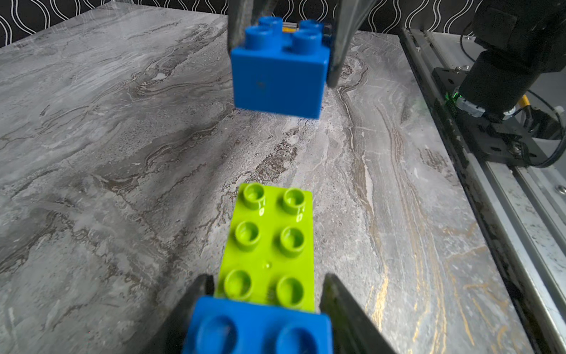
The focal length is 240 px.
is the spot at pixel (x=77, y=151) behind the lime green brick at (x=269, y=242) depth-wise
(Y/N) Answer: Y
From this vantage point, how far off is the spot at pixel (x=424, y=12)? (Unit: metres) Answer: The depth is 0.530m.
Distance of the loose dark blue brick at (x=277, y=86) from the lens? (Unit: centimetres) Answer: That's 8.9cm.
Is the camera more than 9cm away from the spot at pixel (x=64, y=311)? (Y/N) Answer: Y
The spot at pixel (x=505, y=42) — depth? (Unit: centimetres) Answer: It's 26.4cm away.
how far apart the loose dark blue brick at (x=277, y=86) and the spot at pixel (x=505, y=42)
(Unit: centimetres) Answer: I'd say 31.9cm.
